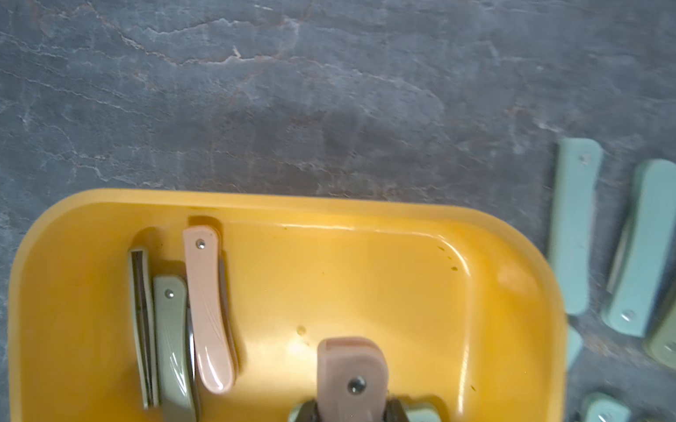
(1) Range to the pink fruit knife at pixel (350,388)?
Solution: ~84 millimetres
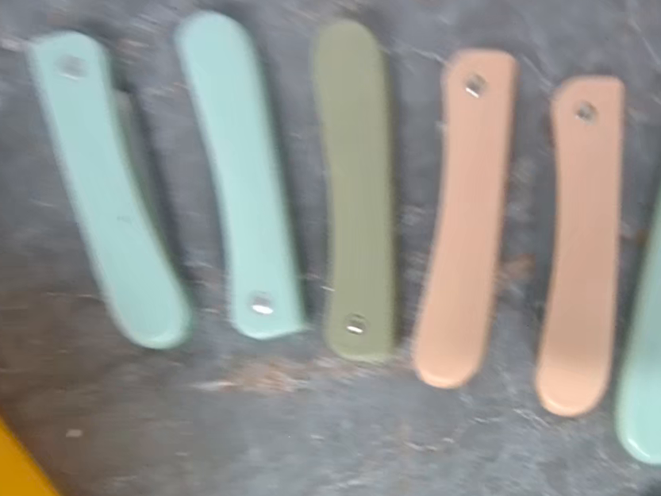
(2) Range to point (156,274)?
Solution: ~186 millimetres
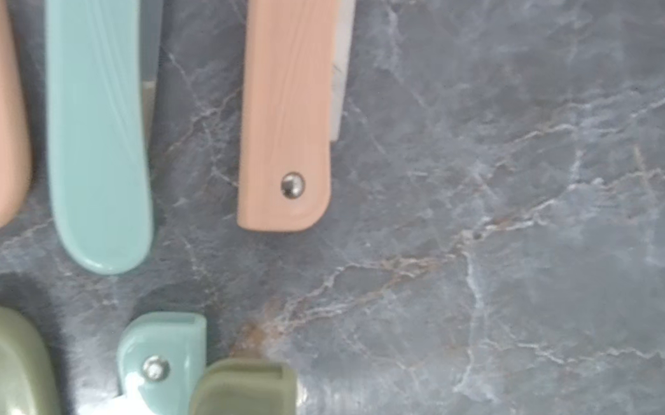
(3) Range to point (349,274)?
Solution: ~121 millimetres
